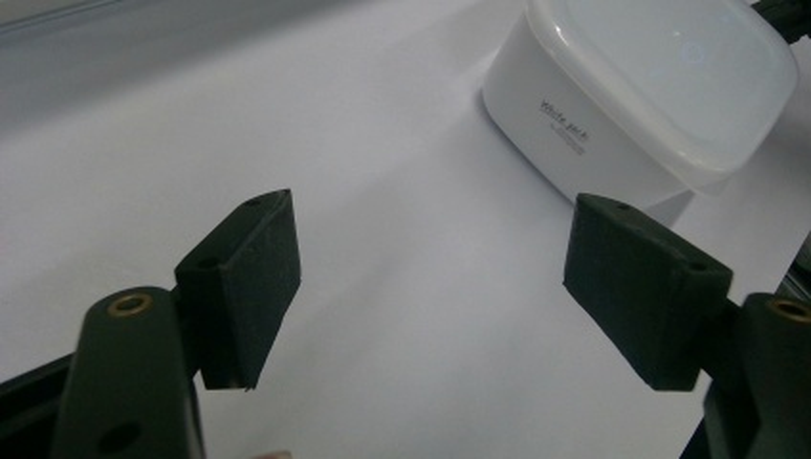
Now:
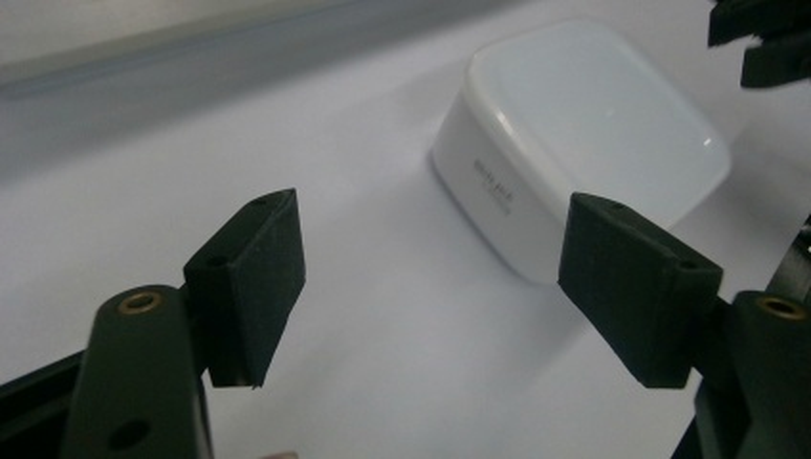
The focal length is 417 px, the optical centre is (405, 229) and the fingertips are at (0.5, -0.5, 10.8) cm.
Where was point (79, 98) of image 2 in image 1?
[57, 49]
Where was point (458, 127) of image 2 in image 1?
[514, 63]
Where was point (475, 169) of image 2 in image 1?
[541, 110]
